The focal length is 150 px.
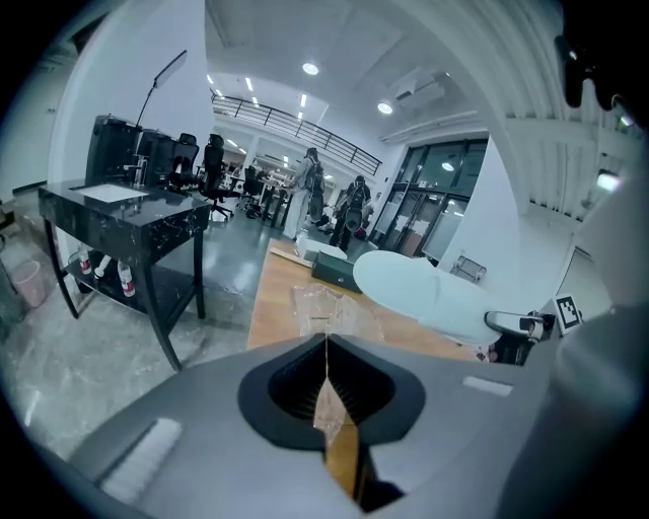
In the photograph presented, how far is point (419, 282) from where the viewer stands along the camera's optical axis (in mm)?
225

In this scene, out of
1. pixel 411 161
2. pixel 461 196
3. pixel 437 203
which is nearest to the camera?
pixel 461 196

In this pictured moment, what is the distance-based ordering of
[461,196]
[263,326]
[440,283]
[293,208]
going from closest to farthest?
[440,283]
[263,326]
[293,208]
[461,196]

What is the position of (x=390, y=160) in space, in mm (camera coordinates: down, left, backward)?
(-4046, -2652, -5184)

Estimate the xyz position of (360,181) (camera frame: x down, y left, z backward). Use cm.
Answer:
(-149.0, -67.1, -262.5)

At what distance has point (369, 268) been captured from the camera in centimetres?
26.6

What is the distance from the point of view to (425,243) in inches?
143.85

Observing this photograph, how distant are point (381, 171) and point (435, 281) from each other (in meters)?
6.903

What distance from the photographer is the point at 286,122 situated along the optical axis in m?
4.381

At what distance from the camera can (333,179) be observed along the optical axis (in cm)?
571.4

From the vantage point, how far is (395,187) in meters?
5.050

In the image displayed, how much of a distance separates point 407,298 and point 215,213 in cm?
285.8

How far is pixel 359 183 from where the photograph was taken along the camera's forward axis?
8.567ft

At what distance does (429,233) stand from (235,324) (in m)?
4.486

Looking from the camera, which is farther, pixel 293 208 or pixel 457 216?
pixel 457 216

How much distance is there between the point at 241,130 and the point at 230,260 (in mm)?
5512

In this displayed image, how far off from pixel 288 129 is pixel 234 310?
6377 mm

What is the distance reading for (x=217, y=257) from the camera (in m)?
1.264

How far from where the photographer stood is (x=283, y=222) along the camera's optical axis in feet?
9.844

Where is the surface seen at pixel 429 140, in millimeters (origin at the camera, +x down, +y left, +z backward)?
(-4044, -3489, -3690)

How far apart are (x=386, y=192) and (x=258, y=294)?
6096 millimetres

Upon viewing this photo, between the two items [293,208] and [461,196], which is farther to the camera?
[461,196]

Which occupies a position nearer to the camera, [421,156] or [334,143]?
[421,156]
